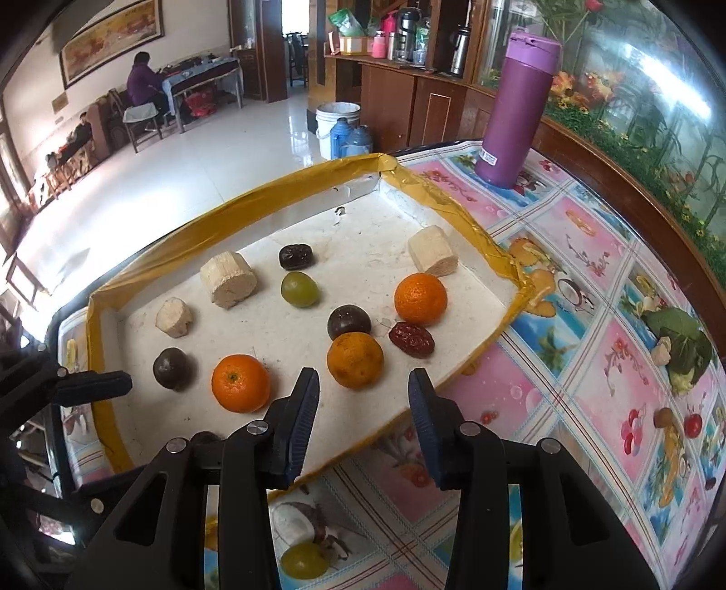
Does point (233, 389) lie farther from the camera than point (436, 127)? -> no
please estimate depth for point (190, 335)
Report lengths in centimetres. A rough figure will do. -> 18 cm
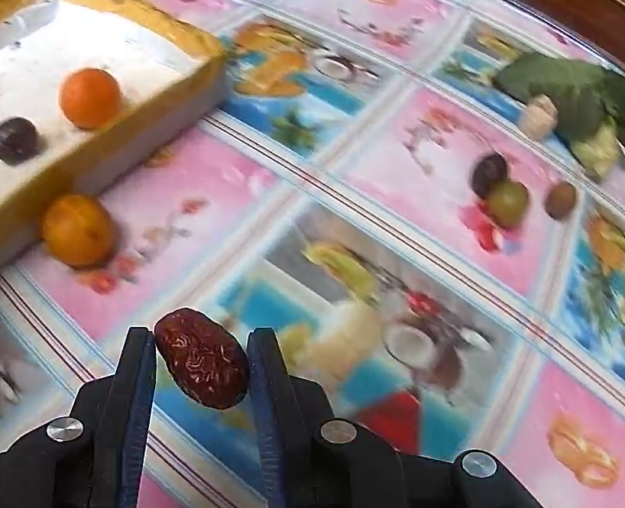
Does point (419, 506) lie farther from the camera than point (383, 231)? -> no
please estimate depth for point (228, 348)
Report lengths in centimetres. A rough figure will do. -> 12 cm
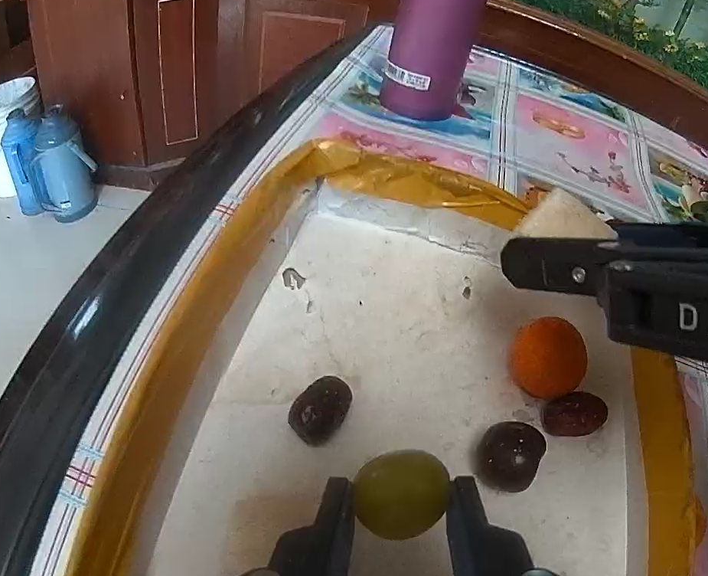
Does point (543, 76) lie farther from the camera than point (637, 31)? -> no
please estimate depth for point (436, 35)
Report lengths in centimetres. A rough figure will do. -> 31 cm
